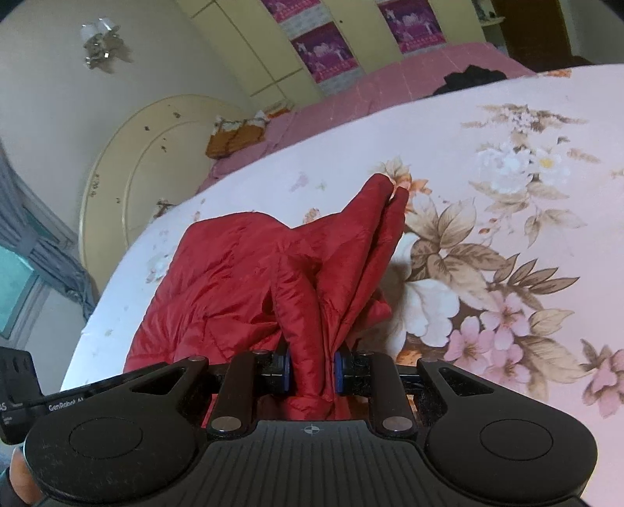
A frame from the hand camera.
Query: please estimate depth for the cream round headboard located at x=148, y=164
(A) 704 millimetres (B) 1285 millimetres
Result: B
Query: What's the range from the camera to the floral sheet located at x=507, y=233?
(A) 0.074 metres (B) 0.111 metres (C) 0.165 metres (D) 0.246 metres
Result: D
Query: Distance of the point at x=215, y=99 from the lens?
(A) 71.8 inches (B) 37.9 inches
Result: A
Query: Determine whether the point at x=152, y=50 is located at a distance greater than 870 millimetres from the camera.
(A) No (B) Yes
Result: B
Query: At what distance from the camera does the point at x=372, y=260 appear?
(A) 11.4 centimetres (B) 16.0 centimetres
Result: B
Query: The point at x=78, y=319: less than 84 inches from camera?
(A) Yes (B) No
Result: A
